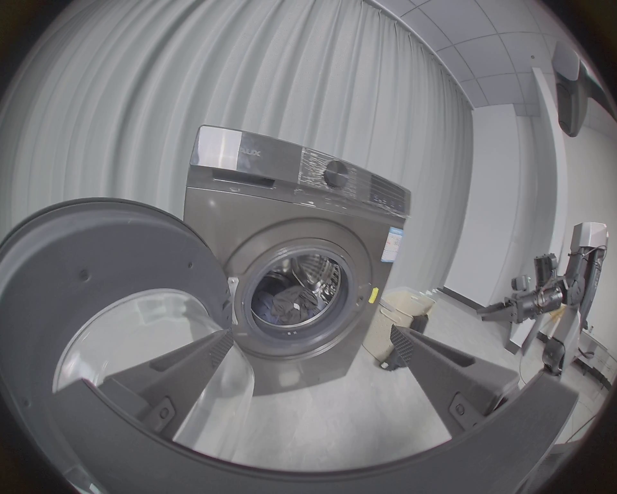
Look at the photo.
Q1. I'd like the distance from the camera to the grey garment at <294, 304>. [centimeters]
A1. 64.0 cm.

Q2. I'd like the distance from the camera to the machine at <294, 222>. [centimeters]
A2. 37.1 cm.

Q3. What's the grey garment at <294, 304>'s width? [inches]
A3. 7.2 in.

